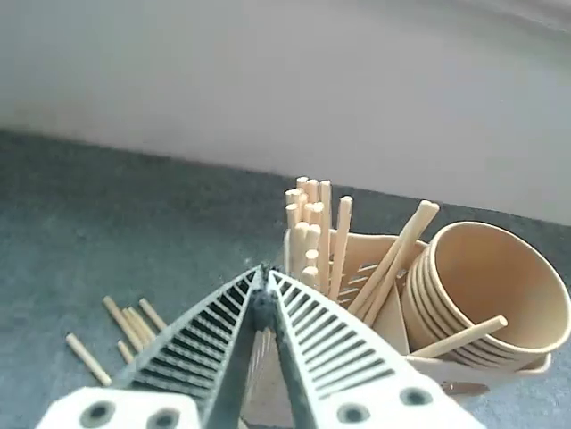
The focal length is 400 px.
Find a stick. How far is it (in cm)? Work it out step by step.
Pixel: (475, 332)
Edges: (419, 357), (506, 319)
Size in pixels = √((506 - 419)² + (357 - 319)²) = 95 px
Actual size ≈ 4.4 cm
Depth = focal length × actual size / size in pixels = 400 × 4.4 / 95 = 18.5 cm
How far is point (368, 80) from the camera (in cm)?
39.7
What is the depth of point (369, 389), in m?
0.077
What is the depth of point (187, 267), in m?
0.365
